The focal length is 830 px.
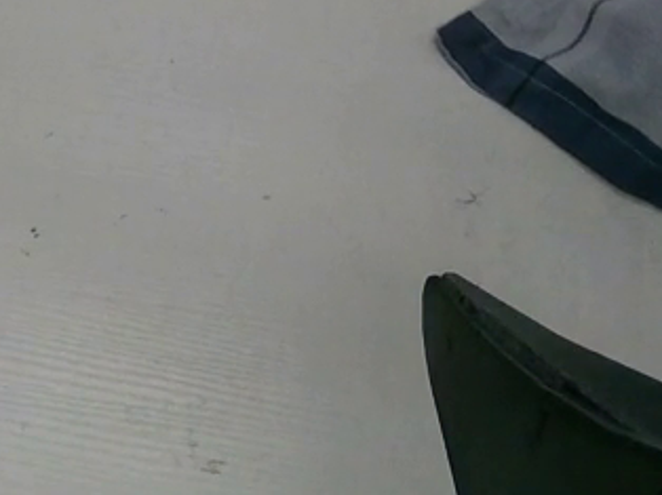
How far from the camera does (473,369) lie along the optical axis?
0.126m

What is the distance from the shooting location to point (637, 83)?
0.436 m

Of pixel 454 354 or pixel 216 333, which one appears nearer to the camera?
pixel 454 354

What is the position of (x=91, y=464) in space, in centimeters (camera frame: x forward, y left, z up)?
(35.0, 10.2, -9.2)

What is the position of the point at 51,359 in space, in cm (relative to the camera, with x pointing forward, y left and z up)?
(35.9, 12.4, -4.9)

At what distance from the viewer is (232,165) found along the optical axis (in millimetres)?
406

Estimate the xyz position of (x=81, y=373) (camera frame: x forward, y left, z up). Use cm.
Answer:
(36.0, 11.0, -5.5)

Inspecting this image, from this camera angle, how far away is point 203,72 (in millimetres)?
419

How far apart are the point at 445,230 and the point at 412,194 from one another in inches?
0.95

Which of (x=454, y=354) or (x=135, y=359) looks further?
(x=135, y=359)

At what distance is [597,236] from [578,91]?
0.250ft

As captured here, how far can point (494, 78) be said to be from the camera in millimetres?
449

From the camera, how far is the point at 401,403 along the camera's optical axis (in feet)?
1.276

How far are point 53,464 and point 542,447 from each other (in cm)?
29.2

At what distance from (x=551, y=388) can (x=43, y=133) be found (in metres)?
0.343

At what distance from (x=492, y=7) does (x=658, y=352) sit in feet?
0.658

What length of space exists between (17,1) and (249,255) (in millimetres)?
181

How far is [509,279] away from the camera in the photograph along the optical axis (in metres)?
0.420

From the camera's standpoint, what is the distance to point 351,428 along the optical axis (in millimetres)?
380

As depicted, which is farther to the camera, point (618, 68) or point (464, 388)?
point (618, 68)

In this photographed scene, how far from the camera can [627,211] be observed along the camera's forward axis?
0.446 m
